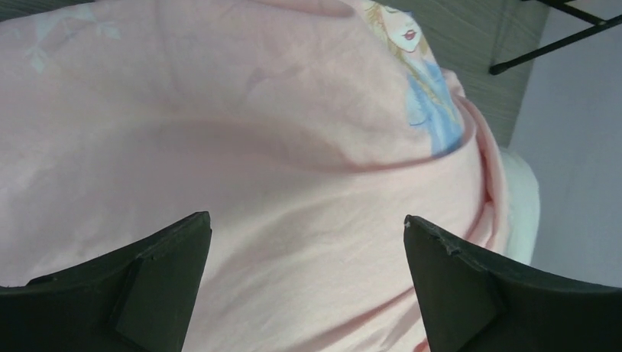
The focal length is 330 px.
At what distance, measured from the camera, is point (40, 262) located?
0.17 meters

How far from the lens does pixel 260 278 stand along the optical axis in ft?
0.59

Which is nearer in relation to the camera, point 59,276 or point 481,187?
point 59,276

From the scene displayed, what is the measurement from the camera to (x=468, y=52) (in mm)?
537

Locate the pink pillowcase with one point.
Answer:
(254, 132)

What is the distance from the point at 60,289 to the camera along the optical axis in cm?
6.1

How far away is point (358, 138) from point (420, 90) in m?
0.06

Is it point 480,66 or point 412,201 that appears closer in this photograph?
point 412,201

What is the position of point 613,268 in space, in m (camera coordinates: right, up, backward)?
(0.603, -0.184, -0.648)

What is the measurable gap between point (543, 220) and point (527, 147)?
170 millimetres

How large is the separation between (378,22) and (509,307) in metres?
0.18

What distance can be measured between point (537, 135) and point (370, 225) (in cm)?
73.8

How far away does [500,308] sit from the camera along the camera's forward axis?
0.07 metres

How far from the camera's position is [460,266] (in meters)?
0.09

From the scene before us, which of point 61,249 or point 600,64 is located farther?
point 600,64

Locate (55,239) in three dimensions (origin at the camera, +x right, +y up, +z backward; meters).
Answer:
(-0.130, -0.032, -0.166)

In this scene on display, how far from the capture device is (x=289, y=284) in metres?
0.18

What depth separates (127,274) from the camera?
3.20 inches
